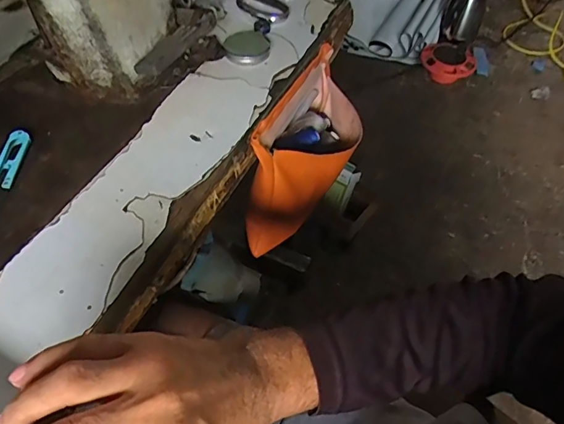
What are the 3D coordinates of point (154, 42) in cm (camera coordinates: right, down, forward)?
(-13.6, -18.1, 50.4)

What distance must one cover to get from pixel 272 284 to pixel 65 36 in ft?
2.724

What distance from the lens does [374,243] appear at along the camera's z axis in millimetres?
1293

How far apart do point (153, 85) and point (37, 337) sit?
0.294m

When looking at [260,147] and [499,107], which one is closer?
[260,147]

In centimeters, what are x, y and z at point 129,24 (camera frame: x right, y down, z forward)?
(-15.1, -18.5, 46.5)

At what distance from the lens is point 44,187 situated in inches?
17.20

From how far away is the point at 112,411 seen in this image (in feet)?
0.773

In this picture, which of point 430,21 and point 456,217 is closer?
point 456,217

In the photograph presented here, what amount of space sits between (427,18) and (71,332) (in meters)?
1.965

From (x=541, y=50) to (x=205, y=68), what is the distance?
6.194 feet

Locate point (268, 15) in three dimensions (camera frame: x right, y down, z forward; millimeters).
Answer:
(-17, -256, 614)

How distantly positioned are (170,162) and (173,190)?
3.5cm

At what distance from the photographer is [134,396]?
0.245 metres

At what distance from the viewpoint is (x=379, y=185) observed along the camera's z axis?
1.428 metres

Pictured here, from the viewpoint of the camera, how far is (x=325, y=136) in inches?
23.43

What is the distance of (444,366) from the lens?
0.345 metres

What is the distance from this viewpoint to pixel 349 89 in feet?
5.698

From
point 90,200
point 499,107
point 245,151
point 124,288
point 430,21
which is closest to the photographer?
point 124,288

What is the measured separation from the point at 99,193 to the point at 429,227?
3.510 feet

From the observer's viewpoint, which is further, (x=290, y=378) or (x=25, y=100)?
(x=25, y=100)

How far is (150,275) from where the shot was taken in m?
0.393

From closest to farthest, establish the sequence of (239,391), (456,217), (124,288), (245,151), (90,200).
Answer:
(239,391) → (124,288) → (90,200) → (245,151) → (456,217)
